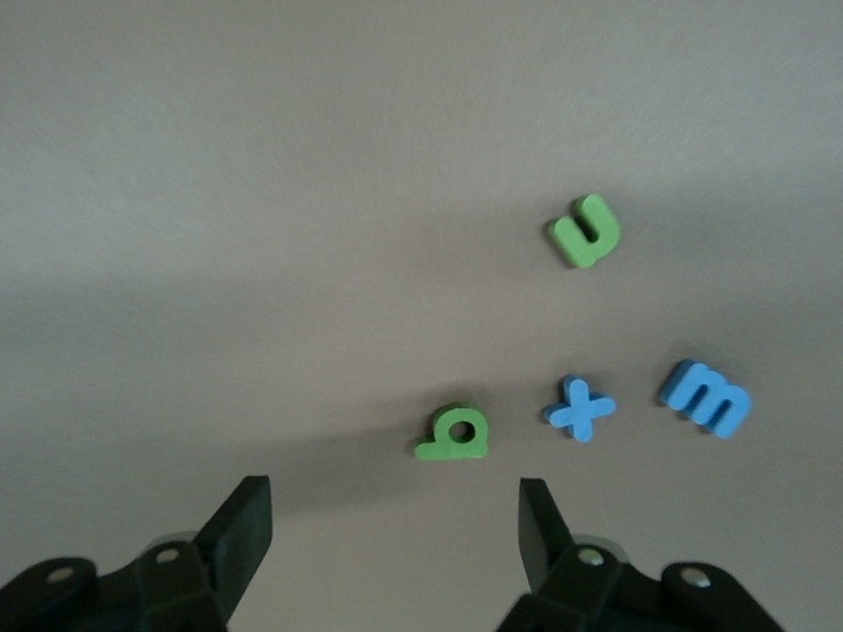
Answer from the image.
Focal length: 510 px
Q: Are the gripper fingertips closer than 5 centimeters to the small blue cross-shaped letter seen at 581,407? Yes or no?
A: no
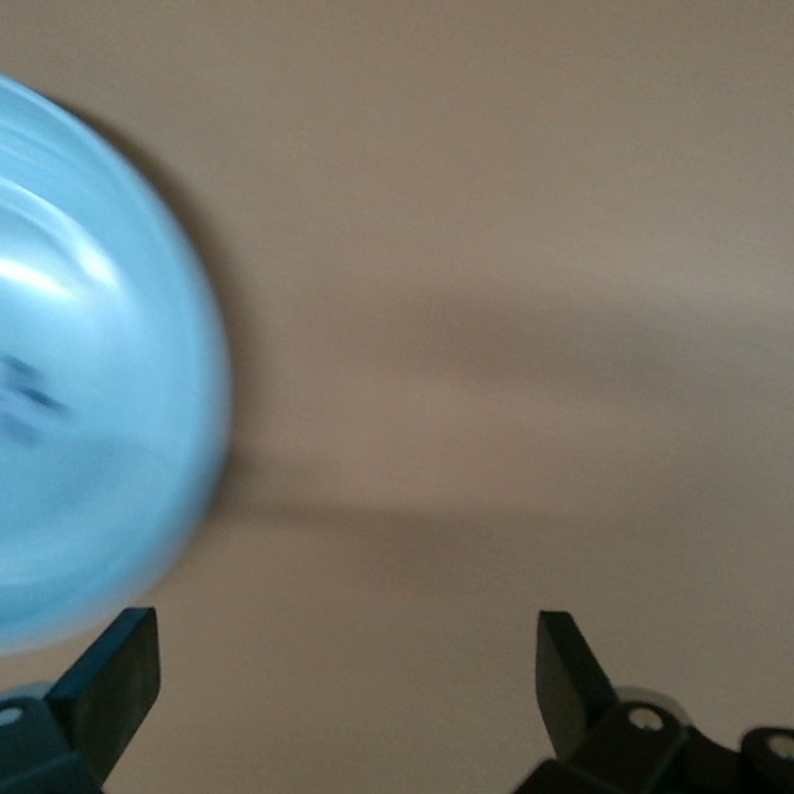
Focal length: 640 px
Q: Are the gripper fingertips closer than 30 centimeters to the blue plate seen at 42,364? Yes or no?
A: yes
